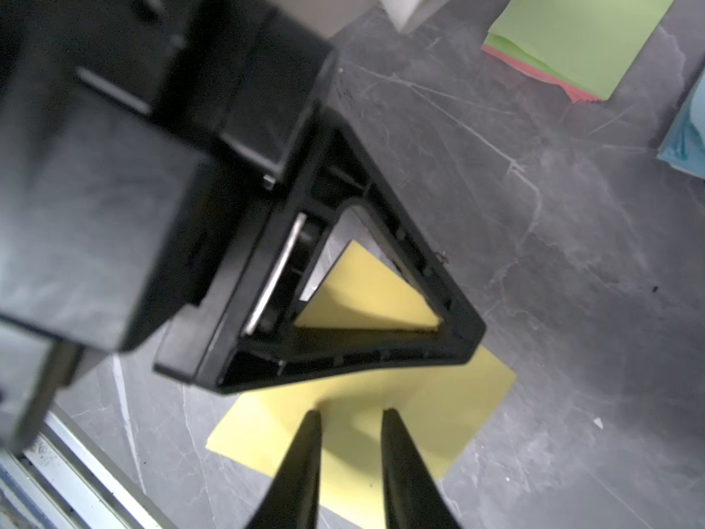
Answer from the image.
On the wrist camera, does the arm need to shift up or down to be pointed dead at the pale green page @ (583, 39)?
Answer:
up
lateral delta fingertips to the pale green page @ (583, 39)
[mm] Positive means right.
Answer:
134
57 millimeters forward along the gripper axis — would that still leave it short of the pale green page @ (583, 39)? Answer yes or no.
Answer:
Yes.
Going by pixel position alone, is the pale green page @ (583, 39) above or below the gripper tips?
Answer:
Above.
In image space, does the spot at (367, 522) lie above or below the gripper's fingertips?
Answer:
Below.
